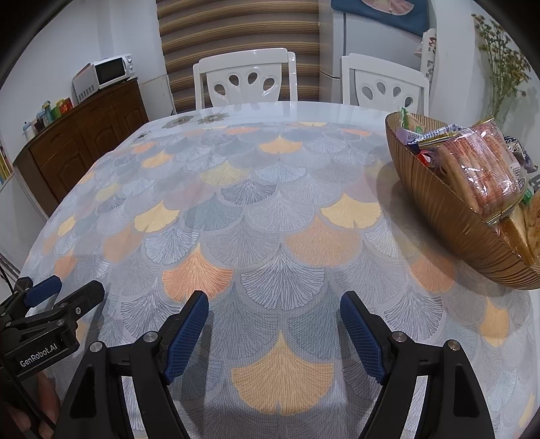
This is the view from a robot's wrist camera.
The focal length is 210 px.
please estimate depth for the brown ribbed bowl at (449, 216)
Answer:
10.1cm
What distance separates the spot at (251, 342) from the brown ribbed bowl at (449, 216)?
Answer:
15.2cm
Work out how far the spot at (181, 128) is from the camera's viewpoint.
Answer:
39.8cm
